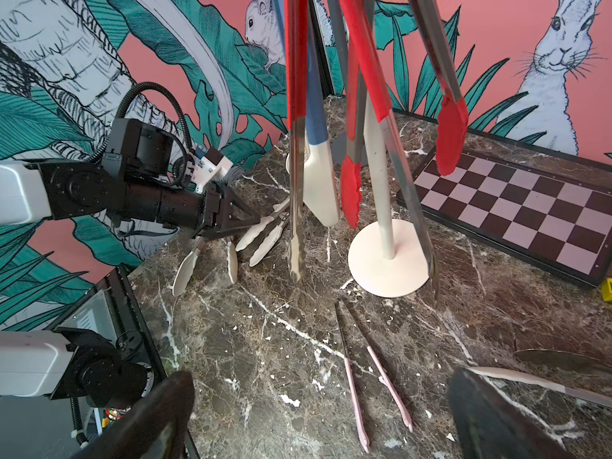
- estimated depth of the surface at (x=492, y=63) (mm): 453
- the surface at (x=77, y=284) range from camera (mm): 611
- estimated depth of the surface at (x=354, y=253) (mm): 450
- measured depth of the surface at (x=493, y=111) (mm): 501
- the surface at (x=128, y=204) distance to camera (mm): 360
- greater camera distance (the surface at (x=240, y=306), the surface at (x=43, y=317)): surface at (x=43, y=317)
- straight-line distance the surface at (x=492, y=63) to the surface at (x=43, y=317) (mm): 1043
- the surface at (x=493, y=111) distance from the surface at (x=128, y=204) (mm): 658
